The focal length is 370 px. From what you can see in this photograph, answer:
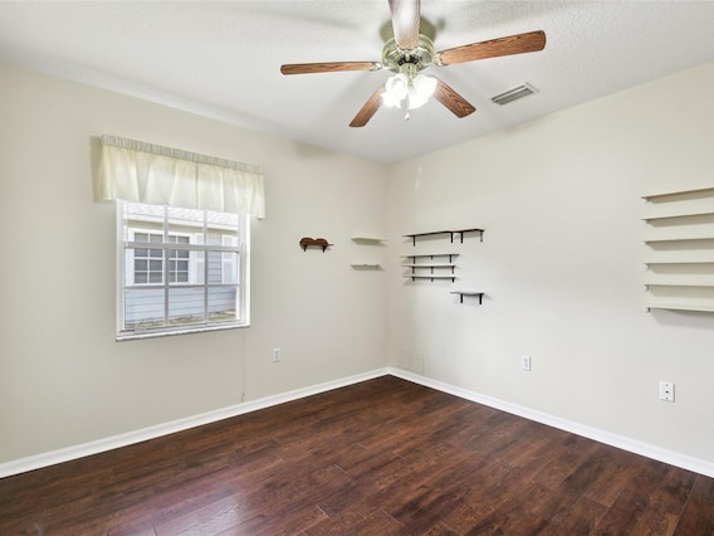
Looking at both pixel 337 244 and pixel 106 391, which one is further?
pixel 337 244

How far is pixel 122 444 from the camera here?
8.97 feet

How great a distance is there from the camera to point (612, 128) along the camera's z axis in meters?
2.63

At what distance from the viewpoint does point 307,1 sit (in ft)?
5.94

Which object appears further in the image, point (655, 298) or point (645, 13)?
point (655, 298)

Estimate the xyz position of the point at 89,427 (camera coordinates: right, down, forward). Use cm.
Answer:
(-185, 111, 264)

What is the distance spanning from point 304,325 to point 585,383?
252 centimetres

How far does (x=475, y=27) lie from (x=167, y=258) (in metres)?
2.67

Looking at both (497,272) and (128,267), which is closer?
(128,267)

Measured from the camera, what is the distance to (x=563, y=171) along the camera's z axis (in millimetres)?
2911

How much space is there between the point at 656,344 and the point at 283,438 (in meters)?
2.75

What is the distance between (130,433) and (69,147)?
2066mm

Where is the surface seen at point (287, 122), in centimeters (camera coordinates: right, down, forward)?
(-60, -127, 324)

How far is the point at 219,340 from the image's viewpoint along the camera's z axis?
10.6 feet

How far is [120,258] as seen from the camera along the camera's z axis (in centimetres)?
278

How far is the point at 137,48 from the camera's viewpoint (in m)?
2.23

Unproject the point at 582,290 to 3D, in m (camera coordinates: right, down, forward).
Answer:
(1.76, 0.17, 2.79)

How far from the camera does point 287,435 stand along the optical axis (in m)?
2.86

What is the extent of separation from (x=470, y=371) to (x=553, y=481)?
4.67ft

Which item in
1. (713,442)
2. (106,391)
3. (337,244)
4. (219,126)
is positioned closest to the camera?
(713,442)

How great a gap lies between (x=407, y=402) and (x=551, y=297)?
1.62 metres

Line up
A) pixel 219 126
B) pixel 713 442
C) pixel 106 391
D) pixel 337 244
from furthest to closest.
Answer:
pixel 337 244 → pixel 219 126 → pixel 106 391 → pixel 713 442

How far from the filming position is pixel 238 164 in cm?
328
